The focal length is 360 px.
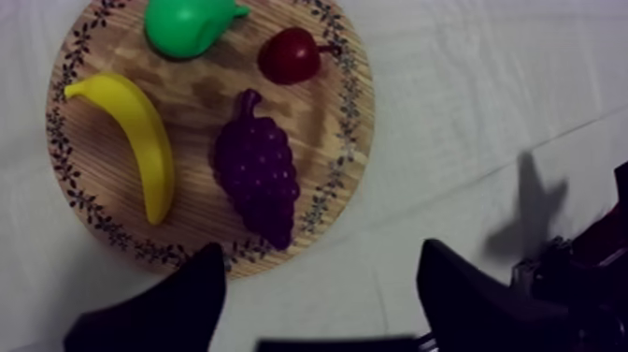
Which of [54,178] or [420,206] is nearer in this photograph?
[54,178]

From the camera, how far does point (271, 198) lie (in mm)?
296

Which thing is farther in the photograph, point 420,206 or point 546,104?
point 546,104

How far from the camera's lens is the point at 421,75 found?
36.8 cm

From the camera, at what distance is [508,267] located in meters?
0.423

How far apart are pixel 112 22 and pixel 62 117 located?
0.337 ft

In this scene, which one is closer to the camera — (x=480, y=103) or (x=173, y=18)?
(x=173, y=18)

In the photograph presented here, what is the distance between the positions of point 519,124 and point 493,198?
0.340 ft

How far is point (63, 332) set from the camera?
0.304 meters

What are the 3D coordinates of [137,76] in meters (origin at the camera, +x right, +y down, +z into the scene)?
(-0.166, -0.097, 0.302)

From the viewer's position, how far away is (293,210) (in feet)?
1.122

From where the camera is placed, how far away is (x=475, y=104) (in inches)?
15.23

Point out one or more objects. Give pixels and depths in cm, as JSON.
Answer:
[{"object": "wooden board", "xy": [196, 98], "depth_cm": 31.8}, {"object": "banana", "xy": [140, 140], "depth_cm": 27.6}]

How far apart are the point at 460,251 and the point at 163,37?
0.385 metres

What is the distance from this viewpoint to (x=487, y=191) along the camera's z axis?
401 mm

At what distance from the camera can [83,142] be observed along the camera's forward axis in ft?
0.955

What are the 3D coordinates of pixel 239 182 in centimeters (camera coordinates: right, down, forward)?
(-6.1, 0.3, 29.2)

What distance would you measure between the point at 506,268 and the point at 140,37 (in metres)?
0.507
